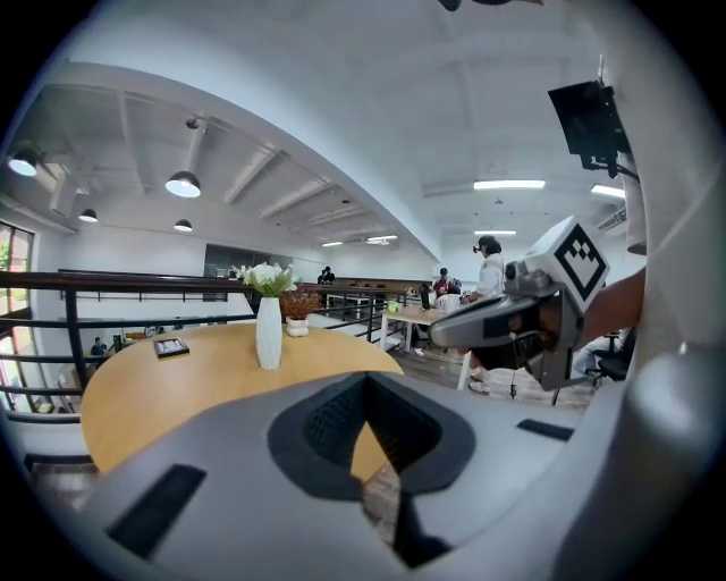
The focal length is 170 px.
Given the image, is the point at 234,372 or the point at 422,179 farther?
the point at 422,179

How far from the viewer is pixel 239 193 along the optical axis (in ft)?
13.455

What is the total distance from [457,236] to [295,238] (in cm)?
640.7

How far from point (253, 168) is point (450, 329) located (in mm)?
4830

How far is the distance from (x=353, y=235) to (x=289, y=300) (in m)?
5.993

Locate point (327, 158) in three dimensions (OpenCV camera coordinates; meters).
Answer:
(-0.326, -1.212, 1.320)

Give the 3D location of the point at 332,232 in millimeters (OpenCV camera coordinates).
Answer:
(-1211, -2367, 6635)

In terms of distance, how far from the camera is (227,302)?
16.324 feet

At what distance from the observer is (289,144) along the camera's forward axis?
1087mm

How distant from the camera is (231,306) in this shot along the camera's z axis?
15.718 ft

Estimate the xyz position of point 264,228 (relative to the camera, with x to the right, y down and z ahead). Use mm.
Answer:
(-3795, -2405, 5890)

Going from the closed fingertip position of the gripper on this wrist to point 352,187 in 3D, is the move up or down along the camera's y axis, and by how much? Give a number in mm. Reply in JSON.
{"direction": "up", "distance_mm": 1229}

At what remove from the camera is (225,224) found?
4.673 m

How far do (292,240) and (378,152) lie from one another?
5742 mm

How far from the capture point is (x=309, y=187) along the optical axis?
4.091 m

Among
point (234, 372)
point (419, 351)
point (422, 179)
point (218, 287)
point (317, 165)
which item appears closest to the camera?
point (234, 372)

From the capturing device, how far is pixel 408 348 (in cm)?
262.4

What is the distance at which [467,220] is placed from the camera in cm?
482.9

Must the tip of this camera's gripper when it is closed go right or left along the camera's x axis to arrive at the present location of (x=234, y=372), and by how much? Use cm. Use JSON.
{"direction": "left", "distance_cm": 35.0}

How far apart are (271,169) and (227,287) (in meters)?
3.924

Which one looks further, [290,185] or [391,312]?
[290,185]

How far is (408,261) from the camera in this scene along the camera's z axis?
20.212 ft

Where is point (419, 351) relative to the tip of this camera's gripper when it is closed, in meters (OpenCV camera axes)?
(0.893, 0.921, 2.480)

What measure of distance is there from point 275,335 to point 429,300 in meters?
2.678

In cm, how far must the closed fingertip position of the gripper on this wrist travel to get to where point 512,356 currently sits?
17.3

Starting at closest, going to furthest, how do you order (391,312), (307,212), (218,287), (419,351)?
(218,287), (391,312), (419,351), (307,212)

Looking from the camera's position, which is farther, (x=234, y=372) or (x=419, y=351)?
(x=419, y=351)
